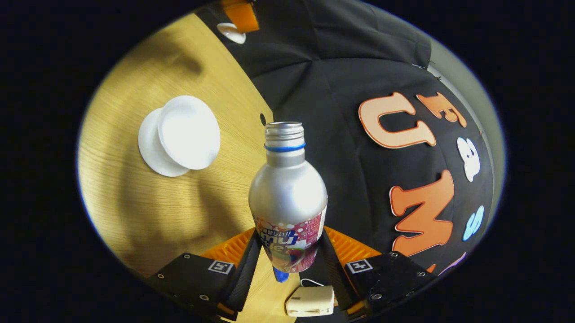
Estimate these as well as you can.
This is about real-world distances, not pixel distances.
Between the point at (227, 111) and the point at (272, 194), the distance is twelve inches.
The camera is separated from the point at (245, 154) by fourteen inches.
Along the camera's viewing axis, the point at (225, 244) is four inches out.
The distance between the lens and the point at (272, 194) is three inches.
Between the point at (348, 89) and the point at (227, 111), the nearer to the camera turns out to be the point at (227, 111).
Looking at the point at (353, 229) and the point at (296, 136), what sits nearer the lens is the point at (296, 136).
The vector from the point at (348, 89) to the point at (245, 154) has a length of twenty inches.
